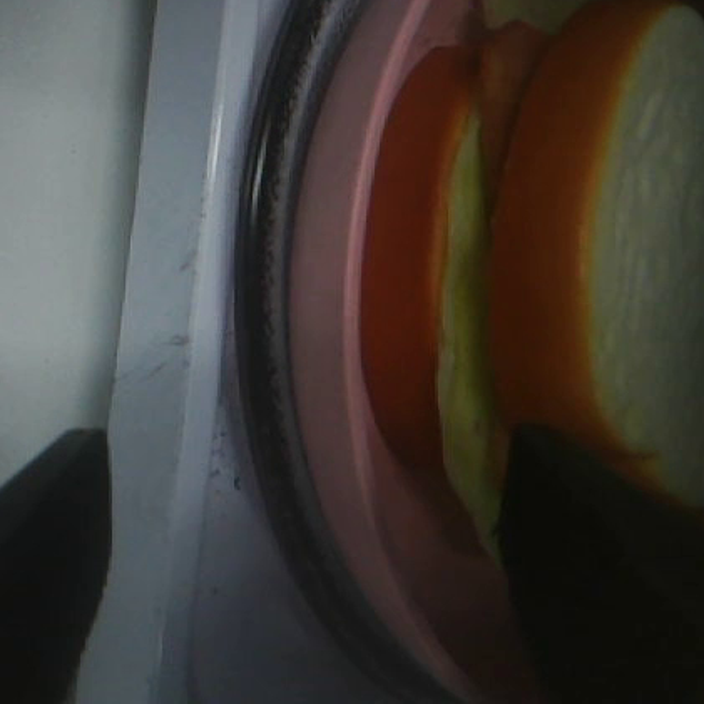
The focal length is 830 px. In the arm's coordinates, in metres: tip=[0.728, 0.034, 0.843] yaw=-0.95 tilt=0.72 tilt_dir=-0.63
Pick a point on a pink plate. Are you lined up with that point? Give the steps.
Pink plate: at (333, 321)
Where the gripper would land if lowered straight down: (34, 360)
Offset right in the picture ≈ 0.021 m
Offset up in the picture ≈ 0.018 m
Picture right, in the arm's axes = (cos(yaw), sin(yaw)) = (cos(-0.95), sin(-0.95)) = (0.582, -0.813)
Picture up, in the arm's axes = (-sin(yaw), cos(yaw)) = (0.813, 0.582)
Move = offset right · picture right + offset up · picture up = 0.021 · (0.582, -0.813) + 0.018 · (0.813, 0.582) = (0.027, -0.007) m
New position = tip + move = (0.728, 0.034) + (0.027, -0.007) = (0.755, 0.027) m
Length of the move = √(0.027² + (-0.007)²) = 0.028 m
Lined up (within 0.02 m)? 0.028 ≥ 0.02, so no
